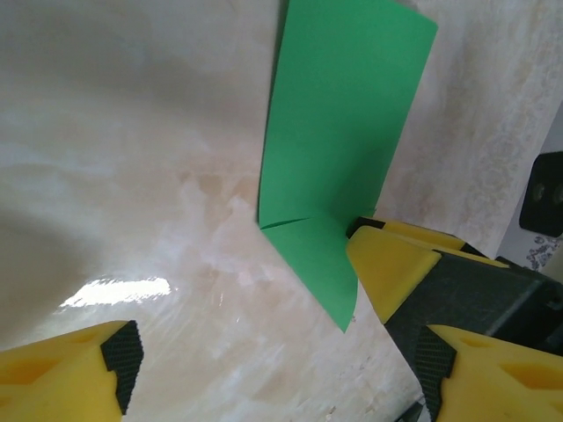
Prompt: Forward distance along the approach axis, fingertips to the green paper at column 354, row 54, in centimeters? Digits only.
Response: 9.9

Prompt: The green paper at column 354, row 54: lateral and vertical shift needed to align the TCP, in centimeters?
Response: right 3.3; up 6.8

